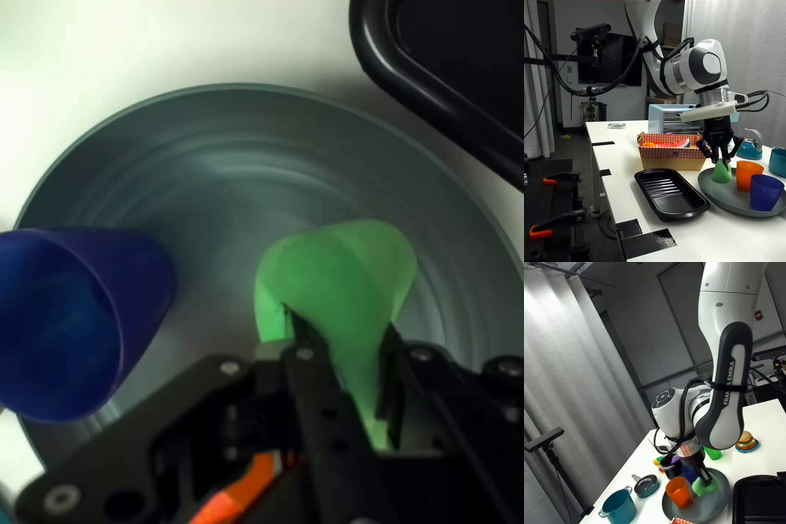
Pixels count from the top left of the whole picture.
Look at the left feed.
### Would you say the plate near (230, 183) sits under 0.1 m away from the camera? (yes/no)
no

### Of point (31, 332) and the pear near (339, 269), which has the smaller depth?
pear near (339, 269)

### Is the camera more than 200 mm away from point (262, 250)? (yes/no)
yes

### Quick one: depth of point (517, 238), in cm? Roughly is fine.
23

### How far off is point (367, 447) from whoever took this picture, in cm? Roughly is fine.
9

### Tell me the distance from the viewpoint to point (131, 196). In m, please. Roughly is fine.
0.26

